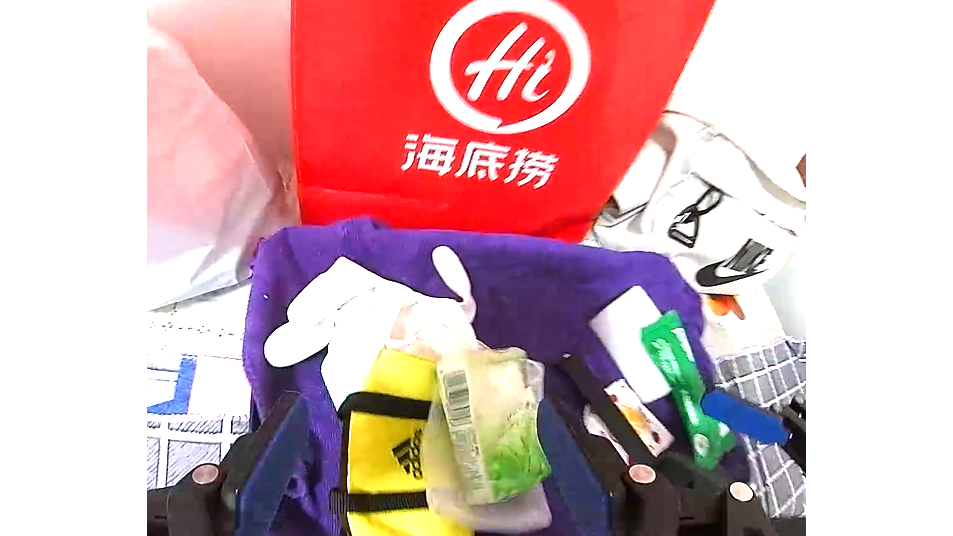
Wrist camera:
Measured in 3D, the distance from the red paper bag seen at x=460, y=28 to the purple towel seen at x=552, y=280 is 19 centimetres.
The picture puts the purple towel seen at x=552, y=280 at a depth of 29 centimetres.
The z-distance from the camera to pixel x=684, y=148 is 27 centimetres.
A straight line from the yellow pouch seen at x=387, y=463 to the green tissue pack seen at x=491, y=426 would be 5 centimetres long.
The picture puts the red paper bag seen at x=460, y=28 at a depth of 16 centimetres.
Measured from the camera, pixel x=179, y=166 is 14 centimetres away.
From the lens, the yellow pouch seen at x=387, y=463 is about 15 centimetres away.
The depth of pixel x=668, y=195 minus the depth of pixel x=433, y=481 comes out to 15 centimetres.
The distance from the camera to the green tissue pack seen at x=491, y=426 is 17 centimetres.
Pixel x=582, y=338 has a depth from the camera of 28 centimetres.
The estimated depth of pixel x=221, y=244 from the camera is 19 centimetres.
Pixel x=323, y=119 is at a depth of 19 centimetres.
